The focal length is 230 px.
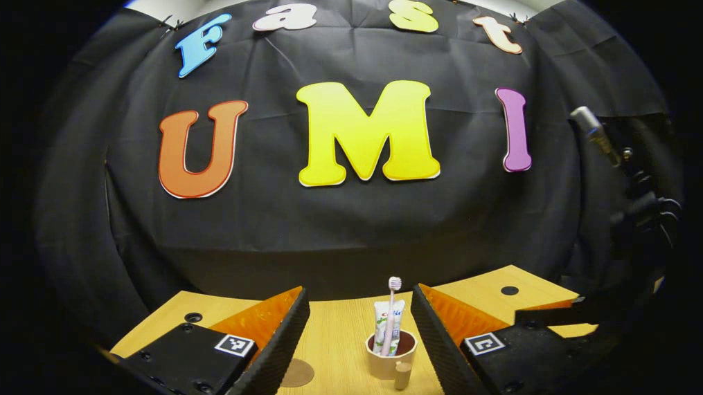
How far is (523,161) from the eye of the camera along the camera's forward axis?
1.779ft

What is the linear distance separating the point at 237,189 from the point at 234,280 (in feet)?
0.897

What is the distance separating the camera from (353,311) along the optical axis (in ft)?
1.568

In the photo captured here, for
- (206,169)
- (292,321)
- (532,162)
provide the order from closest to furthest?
(292,321) → (206,169) → (532,162)

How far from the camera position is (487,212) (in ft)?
1.825

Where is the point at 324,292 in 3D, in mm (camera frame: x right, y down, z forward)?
(-73, 282, 525)

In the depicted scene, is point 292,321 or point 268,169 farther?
point 268,169

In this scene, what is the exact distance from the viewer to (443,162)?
21.11 inches

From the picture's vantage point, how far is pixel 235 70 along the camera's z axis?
50.4cm

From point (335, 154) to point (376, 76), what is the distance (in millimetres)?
283

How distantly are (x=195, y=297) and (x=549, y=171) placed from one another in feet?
4.134

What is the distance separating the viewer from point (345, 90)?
0.517 m

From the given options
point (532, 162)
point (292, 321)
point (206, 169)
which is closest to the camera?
point (292, 321)

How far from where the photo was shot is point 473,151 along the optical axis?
0.539 m

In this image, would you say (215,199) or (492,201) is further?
(492,201)

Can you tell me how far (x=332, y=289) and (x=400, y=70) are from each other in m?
0.712

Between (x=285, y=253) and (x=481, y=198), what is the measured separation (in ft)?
1.795

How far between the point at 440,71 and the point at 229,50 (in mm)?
705

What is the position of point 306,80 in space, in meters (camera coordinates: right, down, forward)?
(-0.127, -0.360, 0.517)

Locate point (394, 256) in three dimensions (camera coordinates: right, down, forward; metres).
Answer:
(0.108, 0.173, 0.539)

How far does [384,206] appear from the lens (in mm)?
528

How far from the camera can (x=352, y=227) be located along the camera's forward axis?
523mm
